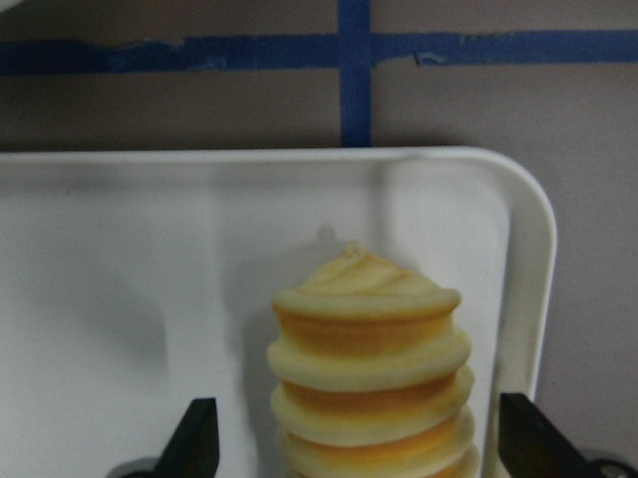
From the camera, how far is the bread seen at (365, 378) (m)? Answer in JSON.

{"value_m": 0.127}

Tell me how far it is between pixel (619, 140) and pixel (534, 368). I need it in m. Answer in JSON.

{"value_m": 0.084}

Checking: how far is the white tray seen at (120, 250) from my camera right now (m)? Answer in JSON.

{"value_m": 0.156}

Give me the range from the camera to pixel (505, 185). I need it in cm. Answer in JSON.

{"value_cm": 15.4}

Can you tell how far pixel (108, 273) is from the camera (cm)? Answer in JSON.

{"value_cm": 15.8}

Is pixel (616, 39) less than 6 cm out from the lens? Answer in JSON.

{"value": false}

